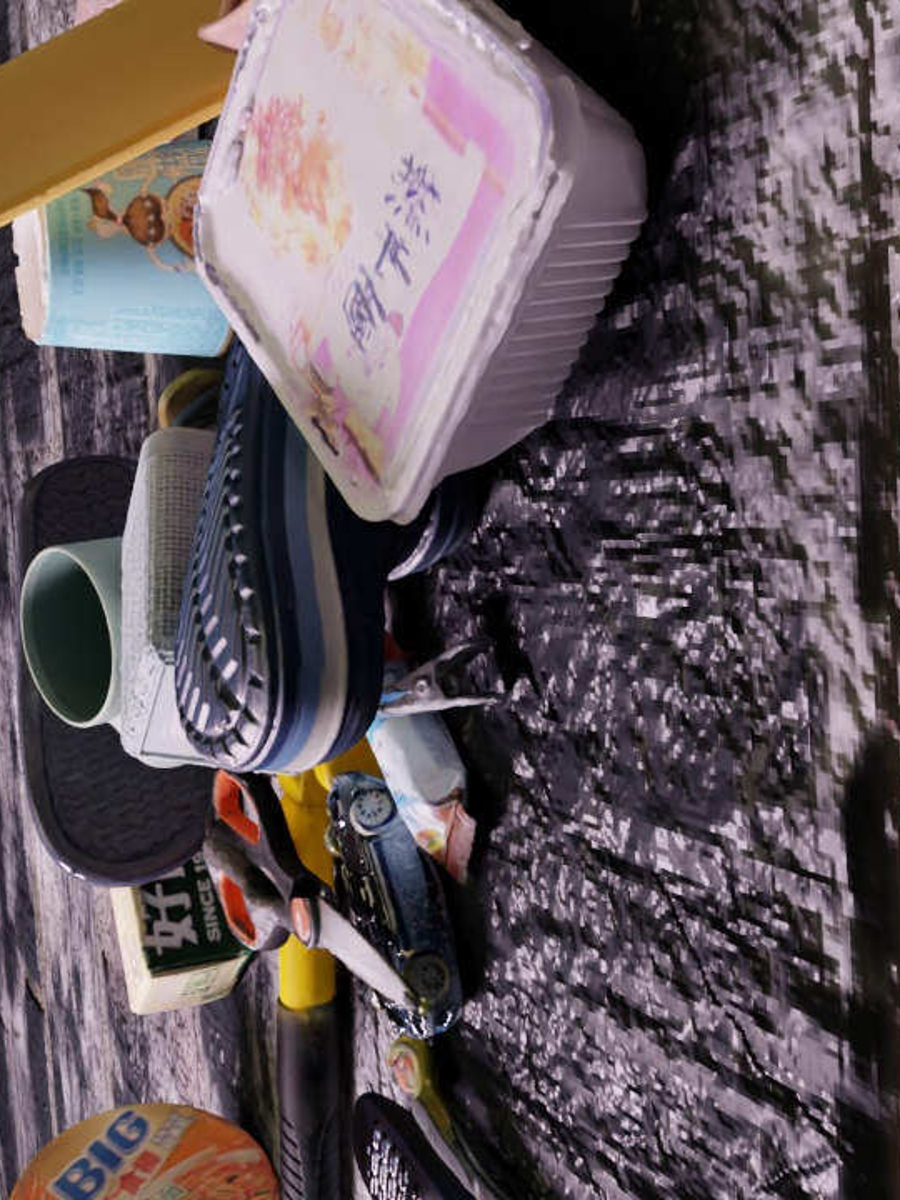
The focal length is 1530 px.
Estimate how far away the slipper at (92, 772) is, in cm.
81.9
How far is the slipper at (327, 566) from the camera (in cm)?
54.4
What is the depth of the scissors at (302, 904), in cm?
62.5
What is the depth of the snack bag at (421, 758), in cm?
57.3
